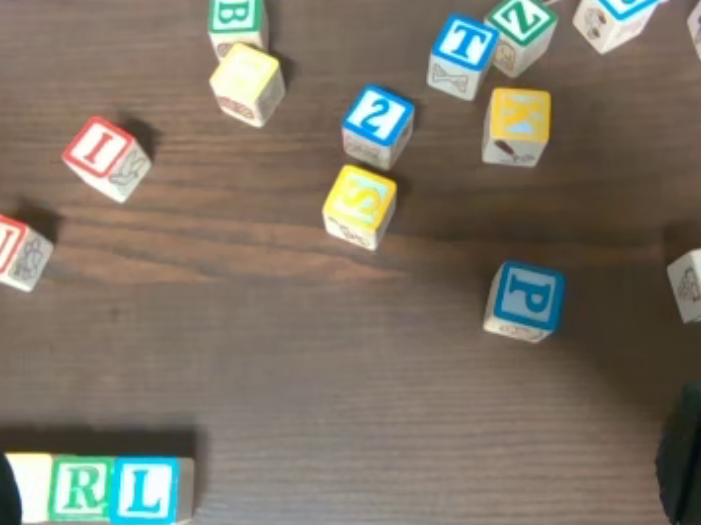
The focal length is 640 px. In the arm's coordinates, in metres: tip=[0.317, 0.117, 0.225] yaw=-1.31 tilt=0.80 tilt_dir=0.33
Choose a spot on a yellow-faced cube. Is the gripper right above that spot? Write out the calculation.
Yellow-faced cube: at (358, 204)
Spot straight below the gripper: (364, 503)
Error right in the image ≈ 0.000 m
Error up in the image ≈ 0.143 m
Image right, in the arm's axes = (cos(yaw), sin(yaw)) = (cos(-1.31), sin(-1.31)) = (0.258, -0.966)
Image up, in the arm's axes = (-sin(yaw), cos(yaw)) = (0.966, 0.258)
Move = error right × image right + error up × image up = 0.000 × (0.258, -0.966) + 0.143 × (0.966, 0.258) = (0.138, 0.037) m
New position = tip + move = (0.317, 0.117) + (0.138, 0.037) = (0.455, 0.154) m
Length of the move = √(0.138² + 0.037²) = 0.143 m
Lined up (within 0.02 m)? 0.143 ≥ 0.02, so no
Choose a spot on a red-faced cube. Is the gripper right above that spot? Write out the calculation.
Red-faced cube: at (6, 251)
Spot straight below the gripper: (364, 503)
Error right in the image ≈ -0.185 m
Error up in the image ≈ 0.122 m
Image right, in the arm's axes = (cos(yaw), sin(yaw)) = (cos(-1.31), sin(-1.31)) = (0.258, -0.966)
Image up, in the arm's axes = (-sin(yaw), cos(yaw)) = (0.966, 0.258)
Move = error right × image right + error up × image up = -0.185 × (0.258, -0.966) + 0.122 × (0.966, 0.258) = (0.070, 0.210) m
New position = tip + move = (0.317, 0.117) + (0.070, 0.210) = (0.387, 0.327) m
Length of the move = √(0.070² + 0.210²) = 0.221 m
Lined up (within 0.02 m)? 0.221 ≥ 0.02, so no
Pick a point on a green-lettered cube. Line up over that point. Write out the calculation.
Green-lettered cube: at (524, 18)
Spot straight below the gripper: (364, 503)
Error right in the image ≈ 0.093 m
Error up in the image ≈ 0.252 m
Image right, in the arm's axes = (cos(yaw), sin(yaw)) = (cos(-1.31), sin(-1.31)) = (0.258, -0.966)
Image up, in the arm's axes = (-sin(yaw), cos(yaw)) = (0.966, 0.258)
Move = error right × image right + error up × image up = 0.093 × (0.258, -0.966) + 0.252 × (0.966, 0.258) = (0.267, -0.025) m
New position = tip + move = (0.317, 0.117) + (0.267, -0.025) = (0.584, 0.092) m
Length of the move = √(0.267² + (-0.025)²) = 0.268 m
Lined up before moving (within 0.02 m)? 0.268 ≥ 0.02, so no
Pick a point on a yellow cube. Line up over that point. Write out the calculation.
Yellow cube: at (520, 107)
Spot straight below the gripper: (364, 503)
Error right in the image ≈ 0.085 m
Error up in the image ≈ 0.196 m
Image right, in the arm's axes = (cos(yaw), sin(yaw)) = (cos(-1.31), sin(-1.31)) = (0.258, -0.966)
Image up, in the arm's axes = (-sin(yaw), cos(yaw)) = (0.966, 0.258)
Move = error right × image right + error up × image up = 0.085 × (0.258, -0.966) + 0.196 × (0.966, 0.258) = (0.211, -0.032) m
New position = tip + move = (0.317, 0.117) + (0.211, -0.032) = (0.528, 0.085) m
Length of the move = √(0.211² + (-0.032)²) = 0.213 m
Lined up before moving (within 0.02 m)? 0.213 ≥ 0.02, so no
